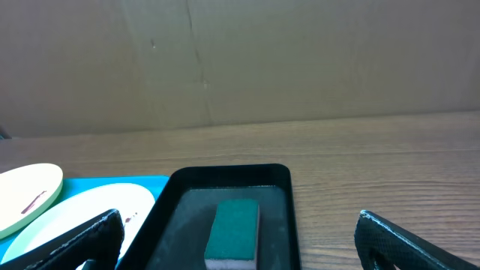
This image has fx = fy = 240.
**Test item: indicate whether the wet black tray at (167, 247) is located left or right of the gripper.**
Left

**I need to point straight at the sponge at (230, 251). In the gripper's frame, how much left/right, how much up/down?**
Left 0.8 centimeters; down 15.2 centimeters

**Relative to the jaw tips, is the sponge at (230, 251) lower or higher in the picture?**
Lower

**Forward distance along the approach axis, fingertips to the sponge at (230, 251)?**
11.3 centimeters

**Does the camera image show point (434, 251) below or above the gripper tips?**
Below

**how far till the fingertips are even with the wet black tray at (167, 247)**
15.1 centimeters

